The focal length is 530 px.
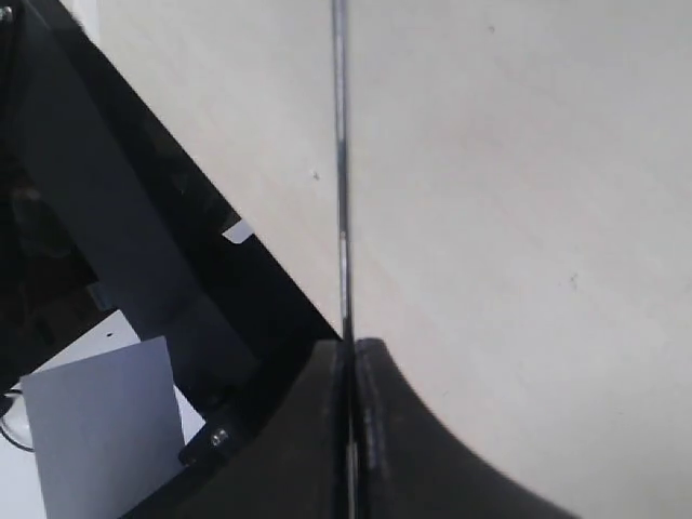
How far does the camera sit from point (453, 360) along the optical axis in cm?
21.0

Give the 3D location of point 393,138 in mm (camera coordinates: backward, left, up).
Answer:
(-201, -18, 37)

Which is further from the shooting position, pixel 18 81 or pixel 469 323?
pixel 18 81

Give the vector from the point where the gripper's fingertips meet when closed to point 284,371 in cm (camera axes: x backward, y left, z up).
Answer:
(-18.4, 3.6, -4.3)

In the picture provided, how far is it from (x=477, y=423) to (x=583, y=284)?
0.07 m

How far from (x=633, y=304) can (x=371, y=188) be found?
99 mm

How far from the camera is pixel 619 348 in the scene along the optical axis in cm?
17.3

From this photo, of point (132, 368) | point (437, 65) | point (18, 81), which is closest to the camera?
point (437, 65)

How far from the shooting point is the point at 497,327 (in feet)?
0.64

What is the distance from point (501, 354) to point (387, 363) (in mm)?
109

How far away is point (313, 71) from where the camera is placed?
8.42 inches

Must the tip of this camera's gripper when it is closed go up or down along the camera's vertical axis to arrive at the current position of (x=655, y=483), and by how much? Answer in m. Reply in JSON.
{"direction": "down", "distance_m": 0.048}

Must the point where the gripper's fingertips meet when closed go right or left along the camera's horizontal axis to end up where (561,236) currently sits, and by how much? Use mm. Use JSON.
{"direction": "right", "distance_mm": 69}

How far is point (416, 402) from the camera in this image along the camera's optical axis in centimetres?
8.8

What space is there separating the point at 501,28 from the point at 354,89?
59mm

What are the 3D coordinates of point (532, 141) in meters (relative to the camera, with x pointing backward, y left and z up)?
(-0.172, -0.060, 0.031)

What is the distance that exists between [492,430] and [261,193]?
0.464ft

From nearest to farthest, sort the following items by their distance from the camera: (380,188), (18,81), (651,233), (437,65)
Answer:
1. (651,233)
2. (437,65)
3. (380,188)
4. (18,81)

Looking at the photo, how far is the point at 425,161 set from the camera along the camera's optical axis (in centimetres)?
19.5

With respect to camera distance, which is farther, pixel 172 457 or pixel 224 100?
pixel 172 457

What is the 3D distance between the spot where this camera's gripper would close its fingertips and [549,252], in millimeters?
93

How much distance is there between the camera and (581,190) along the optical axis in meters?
0.17

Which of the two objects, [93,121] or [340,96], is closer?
[340,96]

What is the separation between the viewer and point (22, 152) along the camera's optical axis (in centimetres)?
35.6

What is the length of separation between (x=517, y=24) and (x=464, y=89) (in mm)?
25

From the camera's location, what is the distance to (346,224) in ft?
0.73

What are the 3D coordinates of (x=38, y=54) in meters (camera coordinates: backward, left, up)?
(-0.297, 0.169, 0.101)
